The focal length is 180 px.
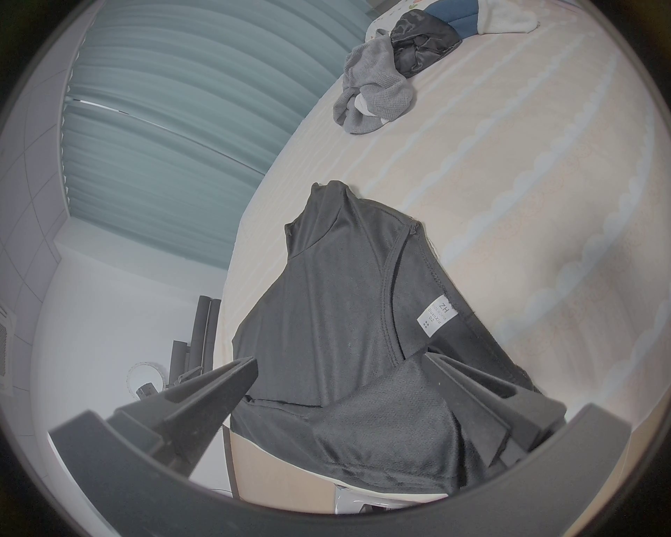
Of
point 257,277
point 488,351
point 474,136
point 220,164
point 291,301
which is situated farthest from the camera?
point 220,164

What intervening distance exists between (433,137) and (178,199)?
216.7 cm

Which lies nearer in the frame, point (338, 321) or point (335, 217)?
point (338, 321)

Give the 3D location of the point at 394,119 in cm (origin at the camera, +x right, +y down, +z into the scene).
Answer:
(9.9, -24.9, 24.0)

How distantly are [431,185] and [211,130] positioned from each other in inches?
67.49

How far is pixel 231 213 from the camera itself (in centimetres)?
172.6

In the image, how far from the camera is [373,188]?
0.772ft

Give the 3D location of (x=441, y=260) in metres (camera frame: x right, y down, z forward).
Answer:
(0.092, -0.007, 0.142)

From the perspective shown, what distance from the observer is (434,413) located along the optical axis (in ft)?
0.321

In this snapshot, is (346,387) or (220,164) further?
(220,164)

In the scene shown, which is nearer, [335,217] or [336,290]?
[336,290]

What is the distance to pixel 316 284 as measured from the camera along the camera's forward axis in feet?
0.845

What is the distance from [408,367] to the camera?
12.5 centimetres

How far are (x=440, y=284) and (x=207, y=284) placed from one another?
107.67 inches

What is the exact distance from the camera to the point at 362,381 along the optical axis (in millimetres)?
156

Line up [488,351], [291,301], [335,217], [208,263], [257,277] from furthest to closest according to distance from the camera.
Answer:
[208,263] → [257,277] → [291,301] → [335,217] → [488,351]

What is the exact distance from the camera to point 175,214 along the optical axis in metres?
1.525

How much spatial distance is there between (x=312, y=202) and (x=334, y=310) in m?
0.214

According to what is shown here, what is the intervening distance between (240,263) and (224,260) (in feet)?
6.079

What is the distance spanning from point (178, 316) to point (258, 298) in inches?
88.76

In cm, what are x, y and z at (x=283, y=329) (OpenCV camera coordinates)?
(-8.8, 10.5, 29.8)

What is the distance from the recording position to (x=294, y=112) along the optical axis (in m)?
1.086

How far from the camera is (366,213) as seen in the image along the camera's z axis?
0.689 ft
